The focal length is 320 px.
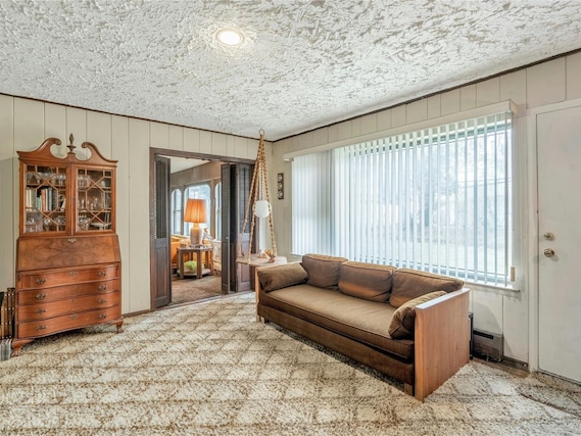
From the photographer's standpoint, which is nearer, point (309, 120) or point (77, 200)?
point (77, 200)

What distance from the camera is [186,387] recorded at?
2407 mm

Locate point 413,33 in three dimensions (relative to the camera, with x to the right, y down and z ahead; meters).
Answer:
(0.85, -1.28, 2.16)

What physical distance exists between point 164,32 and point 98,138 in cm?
228

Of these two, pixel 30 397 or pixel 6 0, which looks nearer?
pixel 6 0

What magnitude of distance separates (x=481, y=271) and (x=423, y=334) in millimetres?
1170

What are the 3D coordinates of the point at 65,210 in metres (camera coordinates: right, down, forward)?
(-2.36, -0.08, 3.38)

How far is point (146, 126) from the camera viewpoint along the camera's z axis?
13.9 ft

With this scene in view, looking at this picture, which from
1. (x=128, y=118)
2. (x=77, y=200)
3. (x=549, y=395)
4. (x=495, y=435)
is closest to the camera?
(x=495, y=435)

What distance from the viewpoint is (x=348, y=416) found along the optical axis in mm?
2040

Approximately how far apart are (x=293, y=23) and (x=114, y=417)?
282 centimetres

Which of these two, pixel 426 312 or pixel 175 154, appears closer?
pixel 426 312

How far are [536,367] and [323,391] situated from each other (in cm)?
180

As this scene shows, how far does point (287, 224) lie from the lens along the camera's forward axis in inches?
209

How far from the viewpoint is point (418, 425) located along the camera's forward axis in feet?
6.36

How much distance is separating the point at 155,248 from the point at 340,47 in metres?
3.53

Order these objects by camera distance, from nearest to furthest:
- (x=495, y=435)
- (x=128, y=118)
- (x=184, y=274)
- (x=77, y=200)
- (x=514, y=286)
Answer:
(x=495, y=435) → (x=514, y=286) → (x=77, y=200) → (x=128, y=118) → (x=184, y=274)

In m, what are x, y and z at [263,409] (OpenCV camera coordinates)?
(-0.18, 1.29, 2.12)

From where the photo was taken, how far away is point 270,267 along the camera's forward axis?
3836mm

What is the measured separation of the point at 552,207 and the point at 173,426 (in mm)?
3199

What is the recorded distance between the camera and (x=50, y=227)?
341 centimetres

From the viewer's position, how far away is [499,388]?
2.32m

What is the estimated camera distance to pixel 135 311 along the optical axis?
13.6 ft
